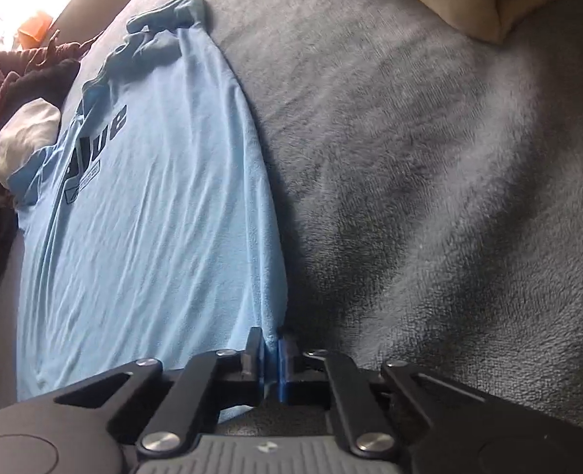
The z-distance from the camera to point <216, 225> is 229 millimeters.
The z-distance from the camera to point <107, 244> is 315 millimeters.
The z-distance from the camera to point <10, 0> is 1506 millimeters.
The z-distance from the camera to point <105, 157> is 385 millimeters.
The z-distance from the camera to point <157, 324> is 237 millimeters.
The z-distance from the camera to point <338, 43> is 226 millimeters.
